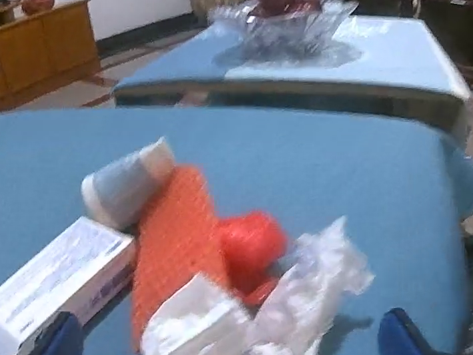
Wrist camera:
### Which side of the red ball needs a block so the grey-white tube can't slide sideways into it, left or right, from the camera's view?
left

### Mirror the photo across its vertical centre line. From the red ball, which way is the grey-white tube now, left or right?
right

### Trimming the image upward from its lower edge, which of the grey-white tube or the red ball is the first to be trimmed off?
the red ball

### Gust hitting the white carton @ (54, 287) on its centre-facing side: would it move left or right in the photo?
left

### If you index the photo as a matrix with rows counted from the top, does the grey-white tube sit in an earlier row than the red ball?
yes

